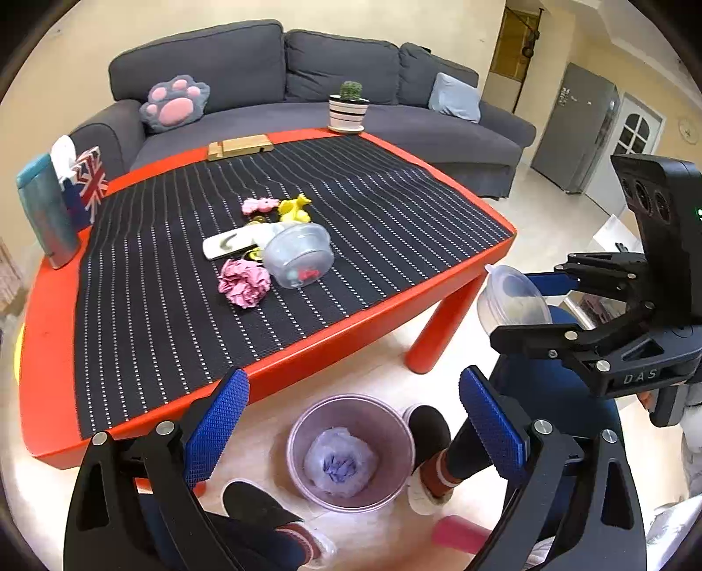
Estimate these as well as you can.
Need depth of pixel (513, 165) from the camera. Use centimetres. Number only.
138.1
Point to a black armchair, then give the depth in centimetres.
No black armchair in view.
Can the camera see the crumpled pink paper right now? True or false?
True.
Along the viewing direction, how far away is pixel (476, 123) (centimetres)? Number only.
137.6
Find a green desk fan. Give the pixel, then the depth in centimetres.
No green desk fan in view.
